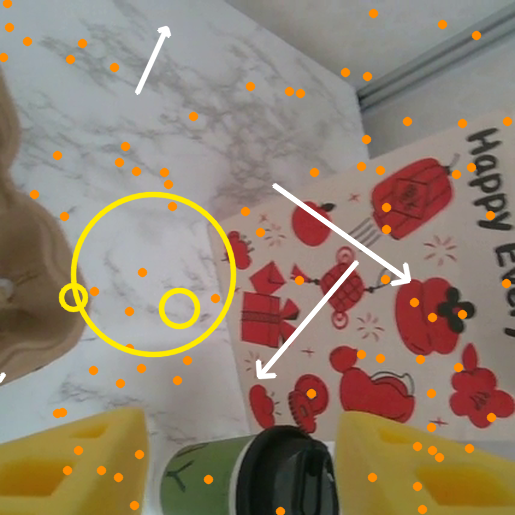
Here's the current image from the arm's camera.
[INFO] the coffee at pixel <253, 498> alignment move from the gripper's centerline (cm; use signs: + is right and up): 0.5, -16.8
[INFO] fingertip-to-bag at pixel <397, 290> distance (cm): 27.5
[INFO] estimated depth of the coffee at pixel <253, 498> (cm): 27.2
